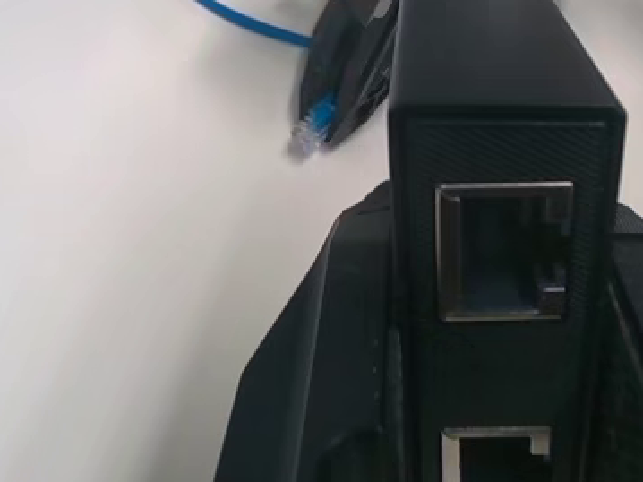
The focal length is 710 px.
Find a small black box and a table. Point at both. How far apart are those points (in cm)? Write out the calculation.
Small black box: at (505, 257), depth ≈ 6.5 cm
Table: at (22, 257), depth ≈ 21.3 cm
Gap across the image ≈ 13.0 cm
Depth gap = 21.3 − 6.5 = 14.8 cm
Distance = √(gap across the image² + depth gap²) = √(13.0² + 14.8²) = 19.7 cm
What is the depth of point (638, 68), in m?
0.359
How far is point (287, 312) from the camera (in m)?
0.070
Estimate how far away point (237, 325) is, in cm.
21.5
